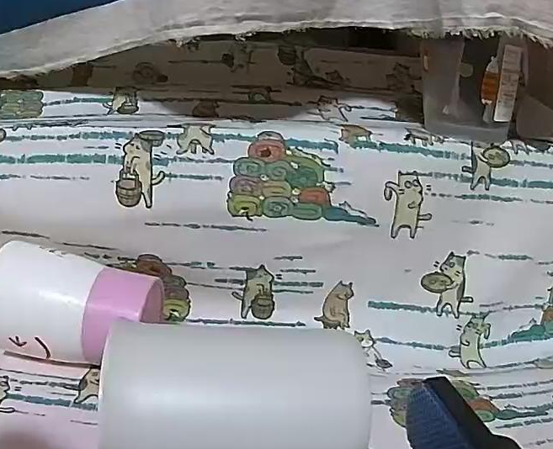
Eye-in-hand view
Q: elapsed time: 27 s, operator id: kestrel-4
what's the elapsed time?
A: 27 seconds
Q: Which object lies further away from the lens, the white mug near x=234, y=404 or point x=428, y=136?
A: point x=428, y=136
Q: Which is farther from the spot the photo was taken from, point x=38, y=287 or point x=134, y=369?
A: point x=38, y=287
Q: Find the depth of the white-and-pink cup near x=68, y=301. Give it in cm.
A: 29.5 cm
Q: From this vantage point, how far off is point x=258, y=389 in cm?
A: 20.3 cm
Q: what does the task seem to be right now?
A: it looks like objects lying on a fabric surface are being handled or picked up, though the exact goal isn't clear.
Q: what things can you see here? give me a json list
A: ["cat-print fabric", "white and pink cylindrical object", "plain white cylindrical object", "clear plastic container with a label", "white cloth with a frayed edge", "dark blue and black object"]
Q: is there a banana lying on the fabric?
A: no, there's no banana in view.
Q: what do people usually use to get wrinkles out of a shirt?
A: an iron or a steamer
